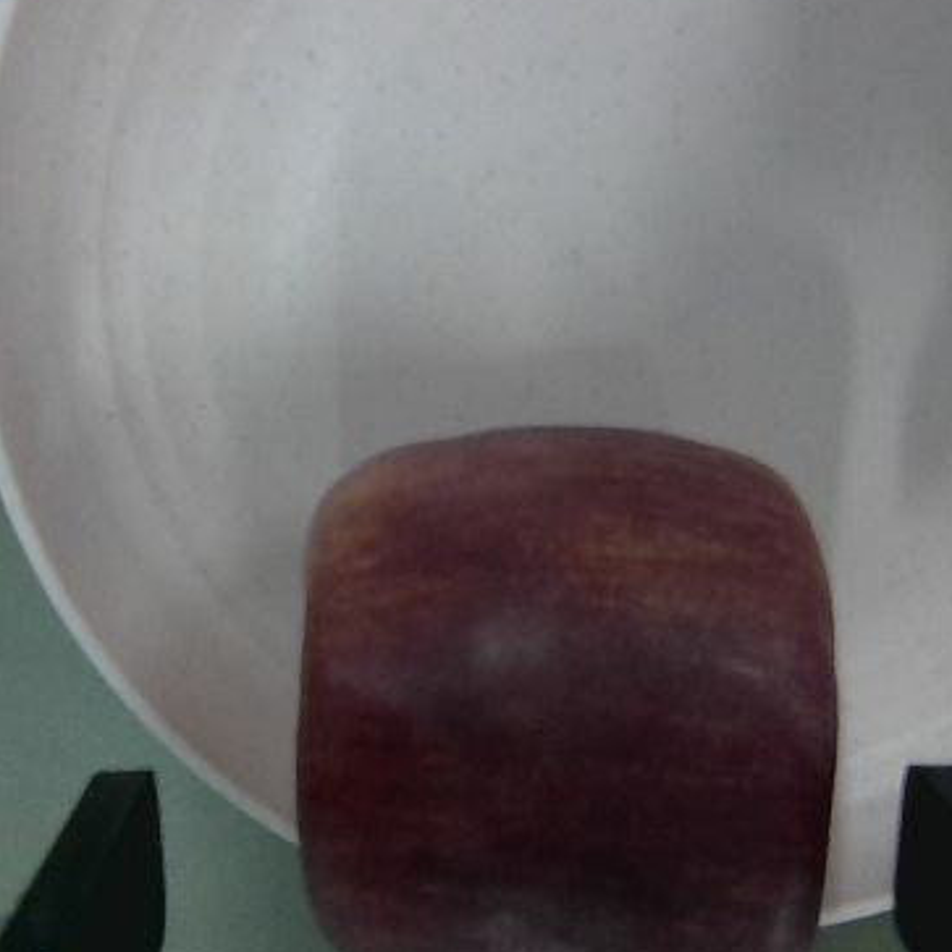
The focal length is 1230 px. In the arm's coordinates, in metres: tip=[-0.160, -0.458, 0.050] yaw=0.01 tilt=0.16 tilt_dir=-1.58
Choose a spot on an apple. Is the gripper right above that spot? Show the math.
Apple: at (565, 748)
Spot straight below the gripper: (526, 799)
Offset right in the picture ≈ 0.003 m
Offset up in the picture ≈ 0.023 m
Picture right, in the arm's axes = (cos(yaw), sin(yaw)) = (cos(0.01), sin(0.01)) = (1.000, 0.010)
Picture up, in the arm's axes = (-sin(yaw), cos(yaw)) = (-0.010, 1.000)
Move = offset right × picture right + offset up × picture up = 0.003 × (1.000, 0.010) + 0.023 × (-0.010, 1.000) = (0.003, 0.023) m
Target = tip + move = (-0.160, -0.458) + (0.003, 0.023) = (-0.157, -0.435) m
Distance to move = √(0.003² + 0.023²) = 0.023 m
Lined up (within 0.02 m)? 0.023 ≥ 0.02, so no
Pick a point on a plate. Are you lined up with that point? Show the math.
Plate: at (856, 184)
Spot straight below the gripper: (526, 799)
Offset right in the picture ≈ 0.049 m
Offset up in the picture ≈ 0.072 m
Picture right, in the arm's axes = (cos(yaw), sin(yaw)) = (cos(0.01), sin(0.01)) = (1.000, 0.010)
Picture up, in the arm's axes = (-sin(yaw), cos(yaw)) = (-0.010, 1.000)
Move = offset right × picture right + offset up × picture up = 0.049 × (1.000, 0.010) + 0.072 × (-0.010, 1.000) = (0.048, 0.072) m
Target = tip + move = (-0.160, -0.458) + (0.048, 0.072) = (-0.112, -0.386) m
Distance to move = √(0.048² + 0.072²) = 0.087 m
Lined up (within 0.02 m)? 0.087 ≥ 0.02, so no
